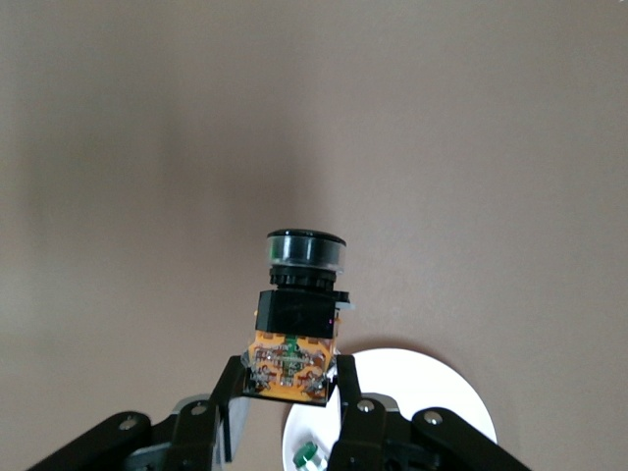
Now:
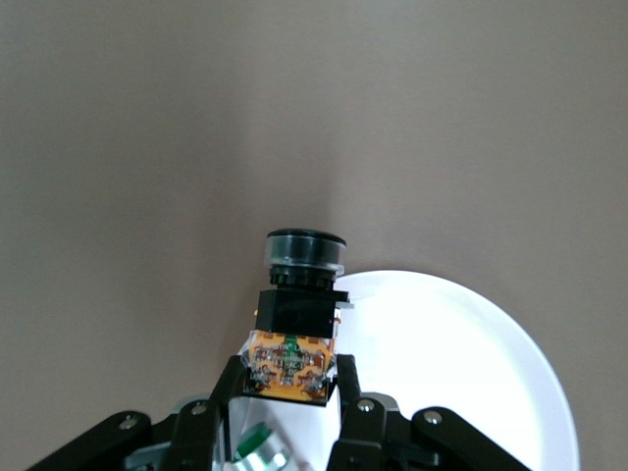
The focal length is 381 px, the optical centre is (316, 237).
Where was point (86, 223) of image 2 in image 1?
[184, 329]
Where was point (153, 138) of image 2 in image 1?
[216, 270]
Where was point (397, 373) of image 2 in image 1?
hidden
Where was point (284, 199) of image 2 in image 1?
hidden
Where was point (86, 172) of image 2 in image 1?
[178, 296]
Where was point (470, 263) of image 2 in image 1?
[430, 331]
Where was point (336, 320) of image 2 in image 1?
moved
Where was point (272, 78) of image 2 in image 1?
[288, 221]
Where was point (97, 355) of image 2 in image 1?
hidden
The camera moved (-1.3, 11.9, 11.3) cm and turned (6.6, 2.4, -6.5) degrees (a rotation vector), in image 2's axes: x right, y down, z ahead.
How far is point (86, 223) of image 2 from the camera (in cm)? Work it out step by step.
In image 1: (184, 329)
Lens distortion: small
Corrected for the turn = (184, 329) rotated by (-6.6, -2.4, 6.5) degrees = (148, 361)
Shift in y = 361 - 223 = 138 px
Pixels from centre = 361 - 237 = 124 px
Depth = (focal length · move down - pixels from centre · move ahead) / shift = (381 · 11.9 - 124 · 11.3) / 138 = (4533.9 - 1401.2) / 138 = 3132.7 / 138 = 22.7 cm
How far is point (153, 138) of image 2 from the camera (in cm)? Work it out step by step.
In image 1: (216, 270)
Lens distortion: small
Corrected for the turn = (216, 270) rotated by (-6.6, -2.4, 6.5) degrees = (191, 303)
Shift in y = 303 - 138 = 165 px
Pixels from centre = 303 - 237 = 66 px
Depth = (focal length · move down - pixels from centre · move ahead) / shift = (381 · 11.9 - 66 · 11.3) / 165 = (4533.9 - 745.8) / 165 = 3788.1 / 165 = 23.0 cm
